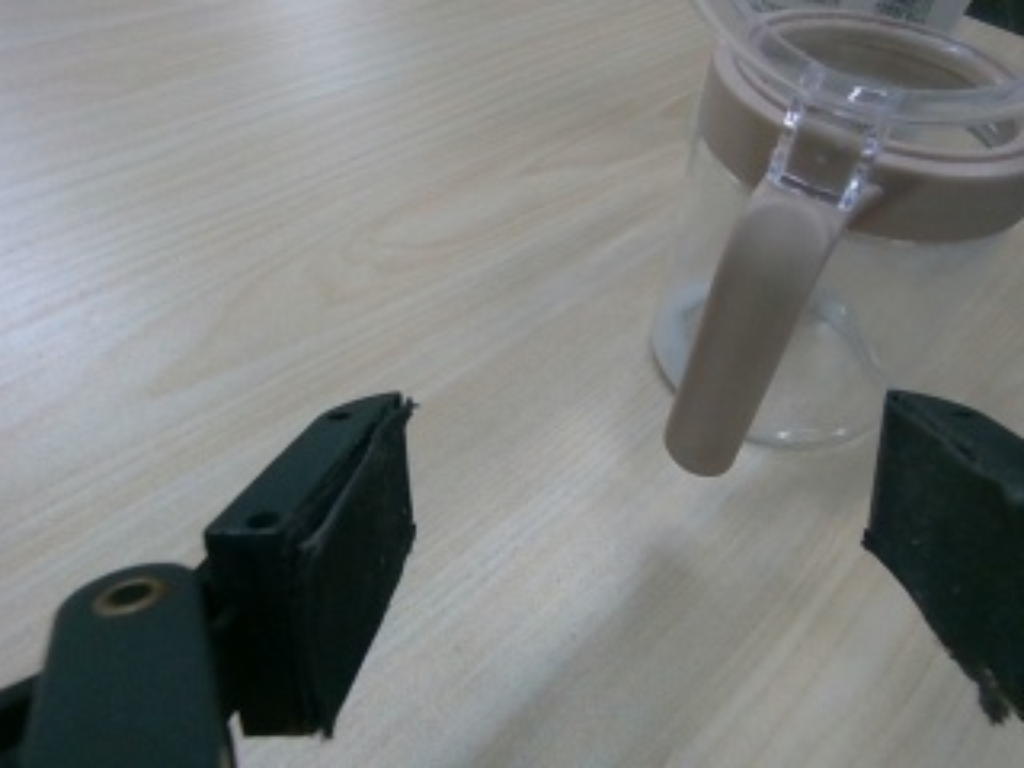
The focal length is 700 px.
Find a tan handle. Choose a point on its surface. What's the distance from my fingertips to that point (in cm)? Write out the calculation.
Where the fingertips would meet: at (648, 430), depth ≈ 11.4 cm
Tan handle: at (788, 228), depth ≈ 12.2 cm
Ahead = object depth - fingertip depth = 12.2 - 11.4 = 0.8 cm
Right of the fingertips ≈ 2.6 cm
Down from the fingertips ≈ -3.5 cm
Distance = √(ahead² + right² + down²) = √(0.8² + 2.6² + (-3.5)²) = 4.4 cm
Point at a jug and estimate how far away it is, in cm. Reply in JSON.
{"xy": [884, 139], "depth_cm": 12.0}
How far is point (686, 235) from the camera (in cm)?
18.3
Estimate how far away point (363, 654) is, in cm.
8.4
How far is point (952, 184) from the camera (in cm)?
13.1
